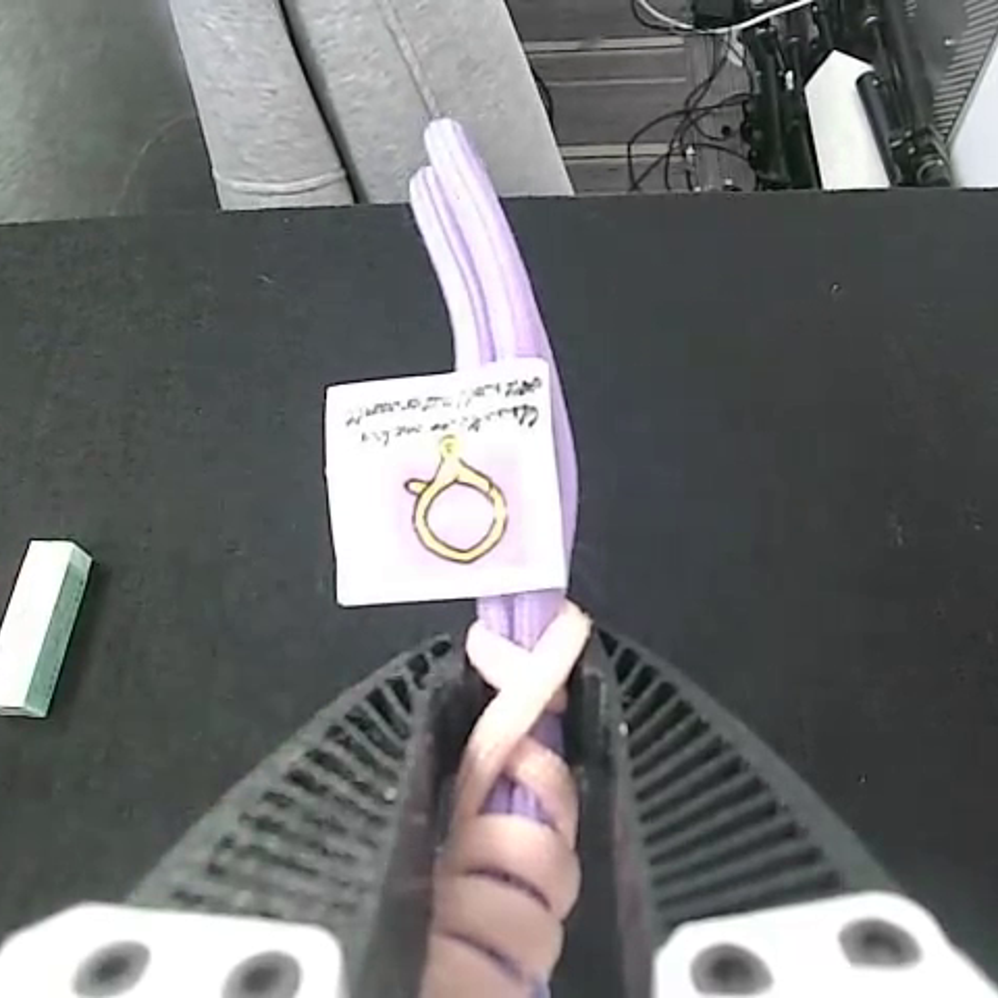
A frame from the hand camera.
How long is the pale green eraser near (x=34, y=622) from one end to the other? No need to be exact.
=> 6cm
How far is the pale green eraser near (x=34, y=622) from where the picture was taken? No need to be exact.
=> 33cm
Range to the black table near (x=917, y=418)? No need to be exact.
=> 36cm
